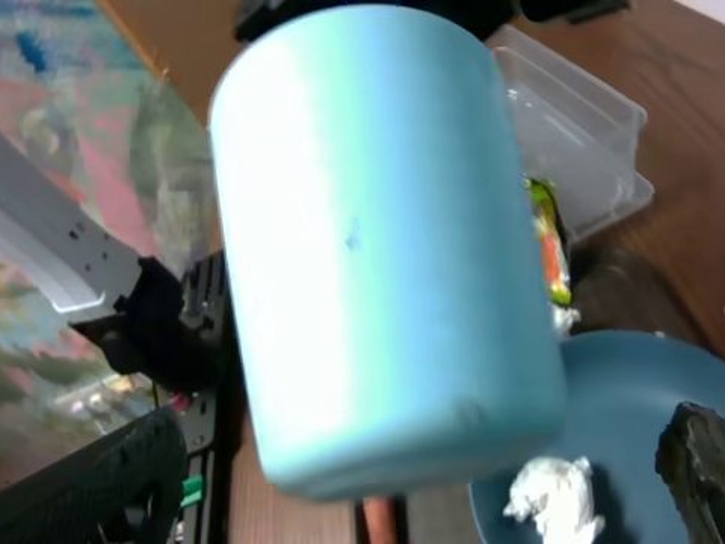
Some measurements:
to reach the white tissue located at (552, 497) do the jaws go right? yes
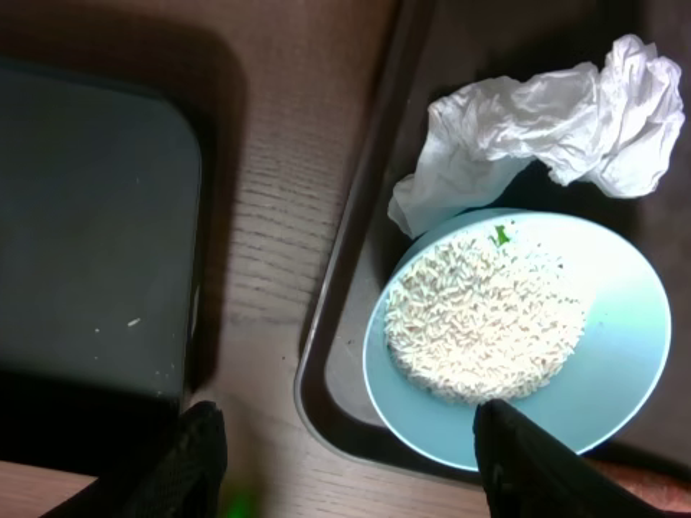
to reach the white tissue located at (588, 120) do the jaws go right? yes
